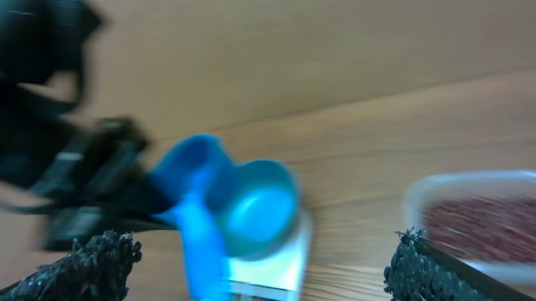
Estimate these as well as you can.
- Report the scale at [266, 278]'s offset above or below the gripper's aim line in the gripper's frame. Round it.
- The gripper's vertical error to the scale at [266, 278], expressed in its own frame, is 0.27 m down.
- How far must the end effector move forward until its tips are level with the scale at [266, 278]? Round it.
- Along where the gripper points, the separation between its tips and the scale at [266, 278] is 0.22 m.
